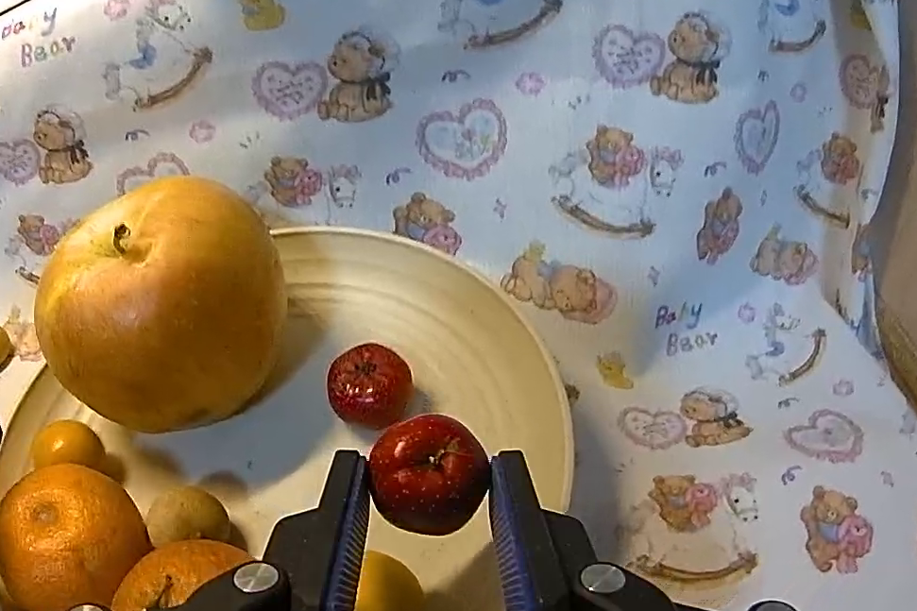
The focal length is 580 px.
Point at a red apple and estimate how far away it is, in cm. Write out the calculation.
Position in the image: (431, 471)
Opposite edges: (429, 414), (429, 534)
Size in pixels = 534 - 414 = 120 px
Physical size ≈ 2.5 cm
Distance from the camera = focal length × physical size / size in pixels = 580 × 2.5 / 120 = 12.1 cm
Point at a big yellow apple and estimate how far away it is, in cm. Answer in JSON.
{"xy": [163, 297], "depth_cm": 14.3}
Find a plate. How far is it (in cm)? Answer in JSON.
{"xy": [483, 368], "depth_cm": 19.5}
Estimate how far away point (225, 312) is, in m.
0.16
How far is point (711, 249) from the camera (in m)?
0.23
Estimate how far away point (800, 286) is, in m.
0.26
